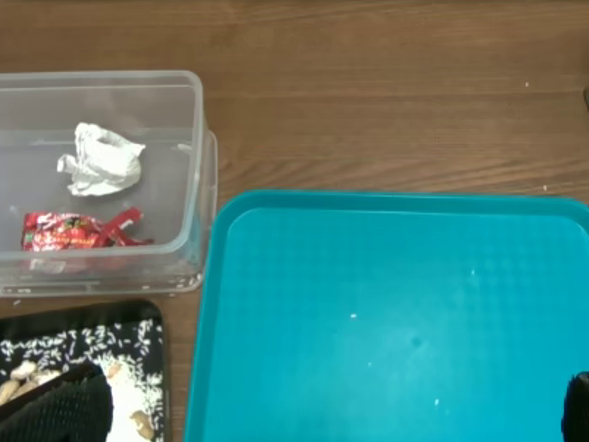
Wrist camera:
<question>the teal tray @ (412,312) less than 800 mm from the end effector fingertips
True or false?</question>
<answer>true</answer>
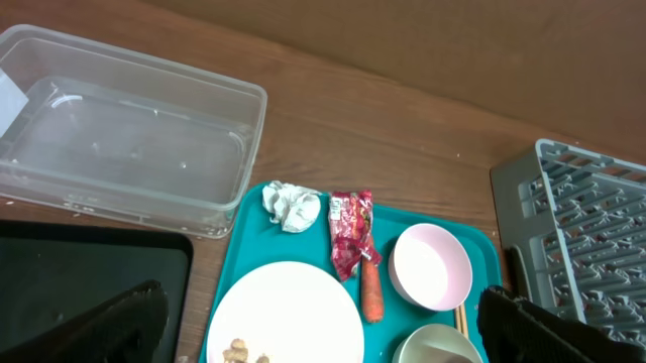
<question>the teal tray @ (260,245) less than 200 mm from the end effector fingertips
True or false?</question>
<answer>false</answer>
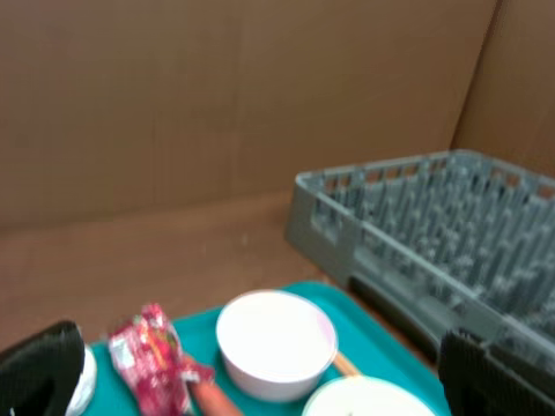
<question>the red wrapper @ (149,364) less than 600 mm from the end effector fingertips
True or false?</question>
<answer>true</answer>
